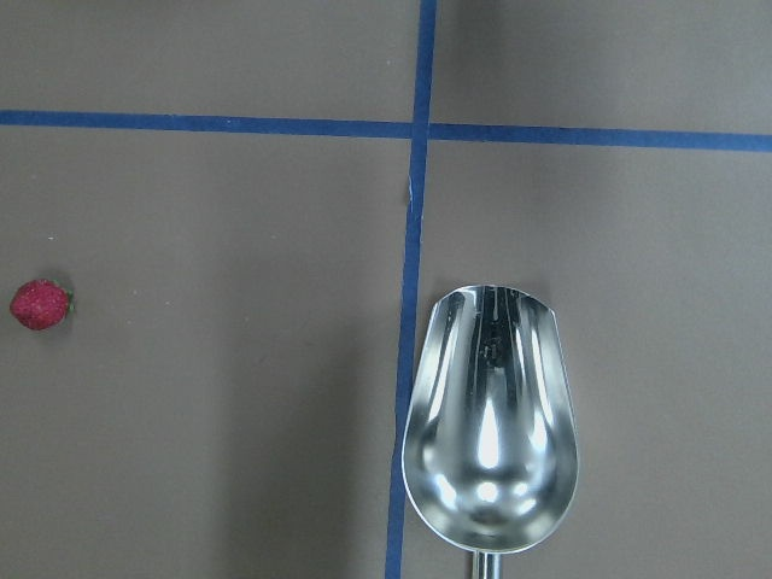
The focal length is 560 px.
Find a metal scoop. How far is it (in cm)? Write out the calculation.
Location: (487, 415)
Opposite edges: (404, 431), (575, 431)
Size in the image = 575 - 404 = 171 px
True size ≈ 9.8 cm
Distance from the camera = focal length * true size / size in the image = 560 * 9.8 / 171 = 32.1 cm
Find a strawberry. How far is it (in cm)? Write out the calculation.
Location: (41, 305)
Opposite edges: (22, 323), (60, 285)
Size in the image = sqrt((60 - 22)^2 + (323 - 285)^2) = 54 px
True size ≈ 3.2 cm
Distance from the camera = focal length * true size / size in the image = 560 * 3.2 / 54 = 33.2 cm
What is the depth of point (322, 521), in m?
0.359
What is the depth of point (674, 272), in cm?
33.6
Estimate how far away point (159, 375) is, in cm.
36.6
